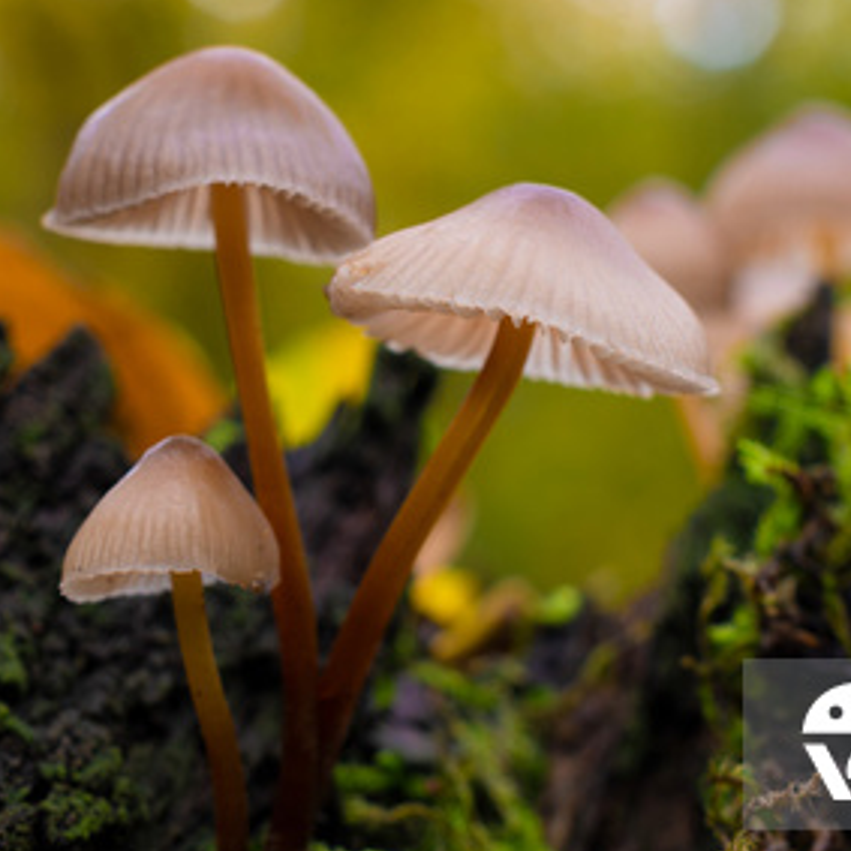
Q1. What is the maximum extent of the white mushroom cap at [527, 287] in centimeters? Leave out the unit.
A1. 2.4

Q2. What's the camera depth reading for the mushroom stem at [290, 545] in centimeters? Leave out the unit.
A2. 10.2

